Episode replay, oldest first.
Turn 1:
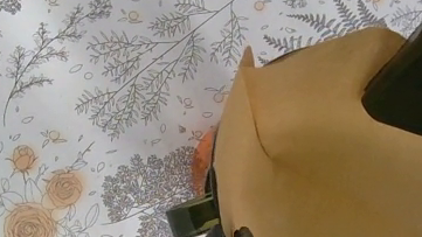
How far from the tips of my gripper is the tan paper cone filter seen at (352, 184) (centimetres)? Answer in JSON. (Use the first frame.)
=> {"value_cm": 6.2}
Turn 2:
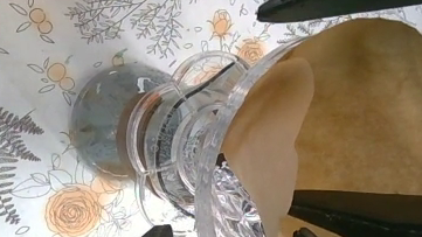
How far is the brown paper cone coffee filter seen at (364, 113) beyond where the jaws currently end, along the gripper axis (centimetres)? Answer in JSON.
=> {"value_cm": 4.9}
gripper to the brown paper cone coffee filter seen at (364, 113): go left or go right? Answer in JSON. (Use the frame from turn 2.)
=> {"value": "right"}
